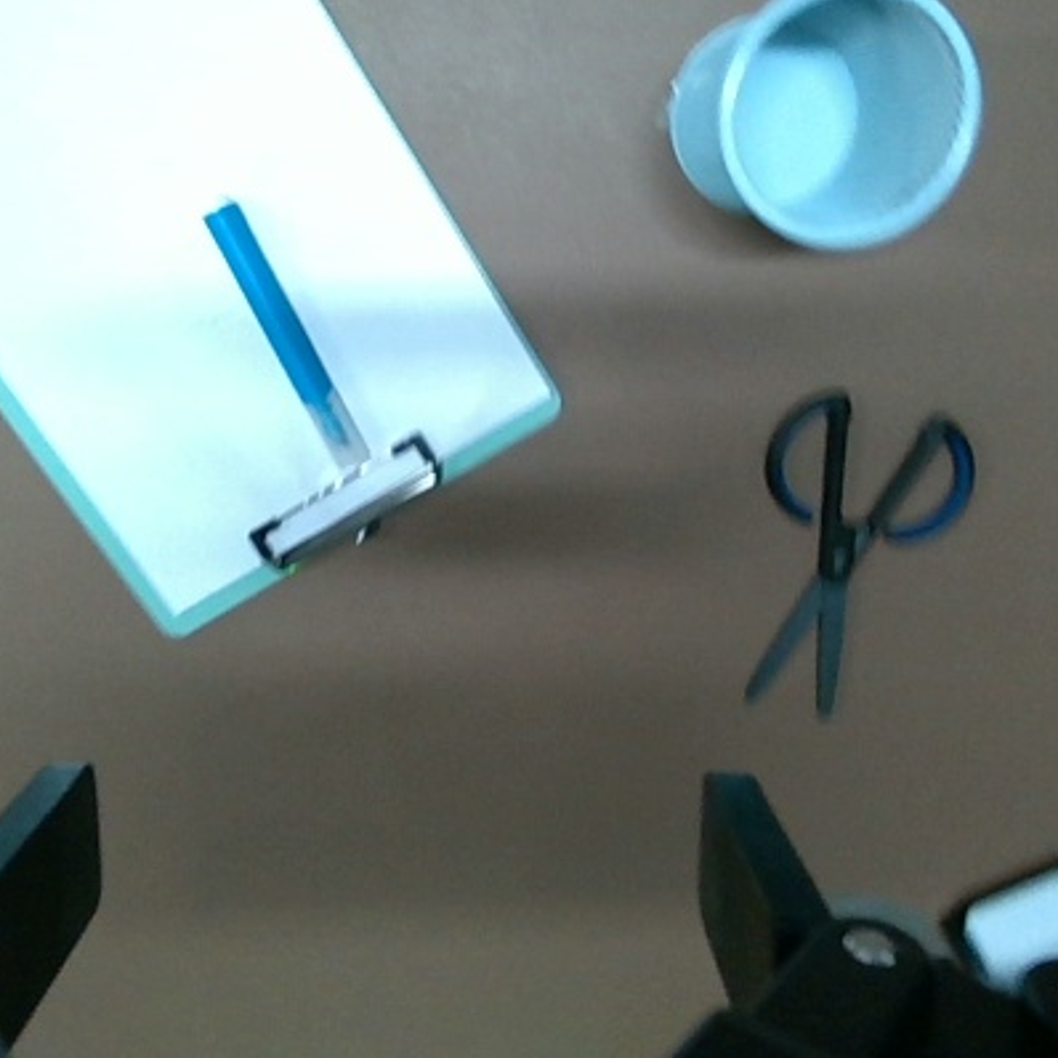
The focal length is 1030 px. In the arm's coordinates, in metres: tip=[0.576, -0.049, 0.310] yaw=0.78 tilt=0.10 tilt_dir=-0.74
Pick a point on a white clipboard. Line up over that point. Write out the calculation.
White clipboard: pixel (107, 59)
Spot straight below the gripper: (442, 408)
Offset right in the picture ≈ -0.138 m
Offset up in the picture ≈ 0.153 m
Picture right, in the arm's axes = (cos(yaw), sin(yaw)) = (cos(0.78), sin(0.78)) = (0.711, 0.703)
Picture up, in the arm's axes = (-sin(yaw), cos(yaw)) = (-0.703, 0.711)
Move = offset right · picture right + offset up · picture up = -0.138 · (0.711, 0.703) + 0.153 · (-0.703, 0.711) = (-0.206, 0.012) m
New position = tip + move = (0.576, -0.049) + (-0.206, 0.012) = (0.370, -0.037) m
Length of the move = √((-0.206)² + 0.012²) = 0.206 m
Lined up before the move (within 0.02 m)? 0.206 ≥ 0.02, so no
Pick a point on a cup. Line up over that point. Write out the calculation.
Cup: pixel (822, 115)
Spot straight below the gripper: (442, 408)
Offset right in the picture ≈ 0.164 m
Offset up in the picture ≈ 0.126 m
Picture right, in the arm's axes = (cos(yaw), sin(yaw)) = (cos(0.78), sin(0.78)) = (0.711, 0.703)
Picture up, in the arm's axes = (-sin(yaw), cos(yaw)) = (-0.703, 0.711)
Move = offset right · picture right + offset up · picture up = 0.164 · (0.711, 0.703) + 0.126 · (-0.703, 0.711) = (0.028, 0.205) m
New position = tip + move = (0.576, -0.049) + (0.028, 0.205) = (0.604, 0.156) m
Length of the move = √(0.028² + 0.205²) = 0.207 m
Lined up before the move (within 0.02 m)? 0.207 ≥ 0.02, so no
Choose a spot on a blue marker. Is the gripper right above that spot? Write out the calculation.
Blue marker: pixel (272, 312)
Spot straight below the gripper: (442, 408)
Offset right in the picture ≈ -0.072 m
Offset up in the picture ≈ 0.047 m
Picture right, in the arm's axes = (cos(yaw), sin(yaw)) = (cos(0.78), sin(0.78)) = (0.711, 0.703)
Picture up, in the arm's axes = (-sin(yaw), cos(yaw)) = (-0.703, 0.711)
Move = offset right · picture right + offset up · picture up = -0.072 · (0.711, 0.703) + 0.047 · (-0.703, 0.711) = (-0.084, -0.017) m
New position = tip + move = (0.576, -0.049) + (-0.084, -0.017) = (0.492, -0.066) m
Length of the move = √((-0.084)² + (-0.017)²) = 0.086 m
Lined up (within 0.02 m)? 0.086 ≥ 0.02, so no
